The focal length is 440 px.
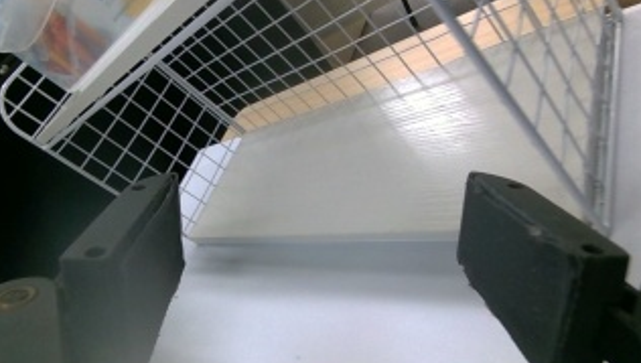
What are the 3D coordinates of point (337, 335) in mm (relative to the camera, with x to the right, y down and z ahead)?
(10, 96, 279)

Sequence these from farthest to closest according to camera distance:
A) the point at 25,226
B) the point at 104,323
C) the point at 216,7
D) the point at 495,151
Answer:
the point at 25,226 > the point at 495,151 > the point at 216,7 > the point at 104,323

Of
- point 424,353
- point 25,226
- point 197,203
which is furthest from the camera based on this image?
point 25,226

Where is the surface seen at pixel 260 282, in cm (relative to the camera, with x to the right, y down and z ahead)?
(-5.0, 8.4, 36.6)

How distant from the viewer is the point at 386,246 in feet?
0.973

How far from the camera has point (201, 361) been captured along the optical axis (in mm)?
355

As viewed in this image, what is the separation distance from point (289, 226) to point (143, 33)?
0.672ft

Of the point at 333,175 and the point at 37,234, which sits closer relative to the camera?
the point at 333,175

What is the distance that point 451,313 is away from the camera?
0.238 meters

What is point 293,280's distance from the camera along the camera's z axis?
13.35 inches

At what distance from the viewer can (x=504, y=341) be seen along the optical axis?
0.213 metres

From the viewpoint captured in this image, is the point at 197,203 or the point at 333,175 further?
the point at 197,203

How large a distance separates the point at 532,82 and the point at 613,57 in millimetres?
43

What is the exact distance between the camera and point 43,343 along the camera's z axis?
5.5cm

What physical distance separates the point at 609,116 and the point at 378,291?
15.8 cm

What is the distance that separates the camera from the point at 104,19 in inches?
8.69

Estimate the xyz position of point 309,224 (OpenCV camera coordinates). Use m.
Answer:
(-0.010, 0.033, 0.348)

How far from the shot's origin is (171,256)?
3.62 inches

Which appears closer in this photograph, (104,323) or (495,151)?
(104,323)

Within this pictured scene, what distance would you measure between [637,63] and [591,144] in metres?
0.068

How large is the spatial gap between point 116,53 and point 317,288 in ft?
0.659

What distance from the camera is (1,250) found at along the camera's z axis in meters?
1.118

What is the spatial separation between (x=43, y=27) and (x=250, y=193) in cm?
24.8
